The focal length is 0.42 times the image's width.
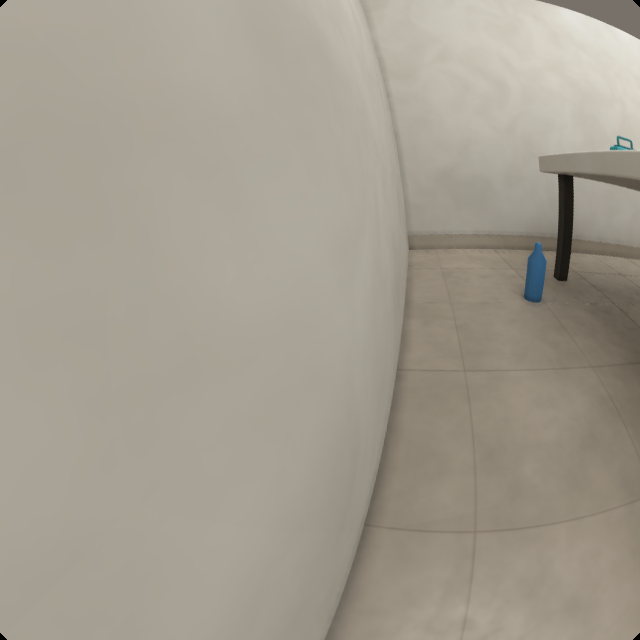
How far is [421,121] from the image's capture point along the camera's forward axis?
1525 mm

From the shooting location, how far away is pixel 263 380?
0.123 meters

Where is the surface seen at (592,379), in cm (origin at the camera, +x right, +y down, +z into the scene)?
(86.4, 18.9, 52.6)

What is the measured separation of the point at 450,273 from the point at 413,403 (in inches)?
42.25

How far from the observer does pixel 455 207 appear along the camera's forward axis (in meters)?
1.772

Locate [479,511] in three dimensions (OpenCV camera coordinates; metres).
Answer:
(0.314, 0.377, 0.370)

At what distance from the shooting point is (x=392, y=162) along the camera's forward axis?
102.8cm

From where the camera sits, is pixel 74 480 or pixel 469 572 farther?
pixel 469 572

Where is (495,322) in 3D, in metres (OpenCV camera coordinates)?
(0.711, 0.010, 0.933)

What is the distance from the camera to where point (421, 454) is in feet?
1.756

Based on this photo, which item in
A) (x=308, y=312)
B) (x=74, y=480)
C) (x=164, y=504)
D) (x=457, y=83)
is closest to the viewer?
(x=74, y=480)

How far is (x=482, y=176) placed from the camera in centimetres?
157.5

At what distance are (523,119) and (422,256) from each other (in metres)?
1.449

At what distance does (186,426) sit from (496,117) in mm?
2385

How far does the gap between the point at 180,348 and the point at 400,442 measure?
0.624m

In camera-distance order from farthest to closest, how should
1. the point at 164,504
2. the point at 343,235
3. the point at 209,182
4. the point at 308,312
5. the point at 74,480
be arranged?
the point at 343,235, the point at 308,312, the point at 209,182, the point at 164,504, the point at 74,480

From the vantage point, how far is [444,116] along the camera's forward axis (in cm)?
144.4

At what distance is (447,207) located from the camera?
1.795m

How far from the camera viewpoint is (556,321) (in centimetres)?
83.1

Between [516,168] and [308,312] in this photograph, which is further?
[516,168]

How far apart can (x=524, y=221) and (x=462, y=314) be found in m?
1.381

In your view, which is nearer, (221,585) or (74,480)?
(74,480)

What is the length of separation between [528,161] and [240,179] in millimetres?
2351
